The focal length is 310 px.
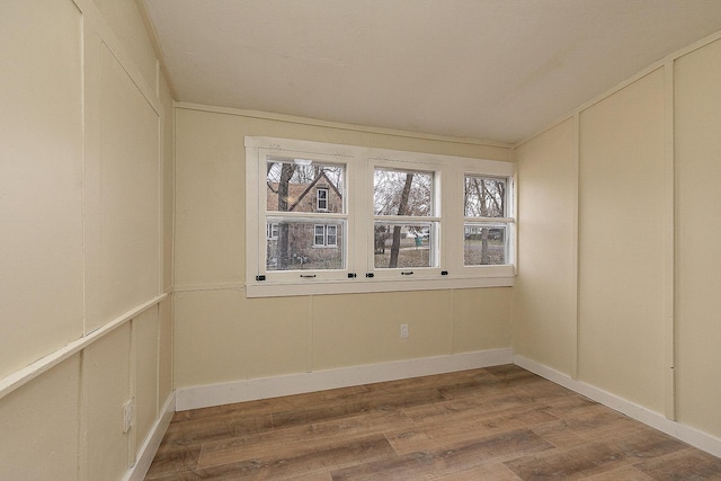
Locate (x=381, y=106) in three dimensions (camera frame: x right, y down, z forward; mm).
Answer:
(170, -1096, 2562)

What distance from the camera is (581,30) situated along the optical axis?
1874 millimetres

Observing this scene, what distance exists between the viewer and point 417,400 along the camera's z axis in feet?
8.36

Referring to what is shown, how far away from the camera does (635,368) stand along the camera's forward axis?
7.54 ft

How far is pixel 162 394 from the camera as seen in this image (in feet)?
6.93

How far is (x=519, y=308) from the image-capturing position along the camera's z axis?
10.9ft

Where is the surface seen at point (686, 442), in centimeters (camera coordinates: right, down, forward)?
(207, 128, 199)

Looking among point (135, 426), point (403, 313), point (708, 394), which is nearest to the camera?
point (135, 426)

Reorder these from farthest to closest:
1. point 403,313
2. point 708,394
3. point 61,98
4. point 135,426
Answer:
point 403,313 > point 708,394 > point 135,426 > point 61,98

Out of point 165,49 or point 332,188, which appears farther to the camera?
point 332,188

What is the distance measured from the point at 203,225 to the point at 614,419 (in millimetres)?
3376

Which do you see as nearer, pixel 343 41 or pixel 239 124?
pixel 343 41

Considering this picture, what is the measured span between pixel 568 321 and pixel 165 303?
10.7 ft

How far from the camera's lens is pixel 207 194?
2436mm

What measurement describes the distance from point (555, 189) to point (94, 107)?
130 inches

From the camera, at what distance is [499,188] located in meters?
3.43

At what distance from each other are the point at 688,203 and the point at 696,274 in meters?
0.45

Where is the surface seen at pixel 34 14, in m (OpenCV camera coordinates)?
(-0.88, -0.61, 0.84)

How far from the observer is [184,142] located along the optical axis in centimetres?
238

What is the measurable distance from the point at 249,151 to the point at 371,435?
7.43ft

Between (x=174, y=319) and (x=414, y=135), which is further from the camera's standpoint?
(x=414, y=135)

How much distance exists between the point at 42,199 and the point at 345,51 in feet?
5.57

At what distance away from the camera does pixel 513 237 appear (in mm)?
3398
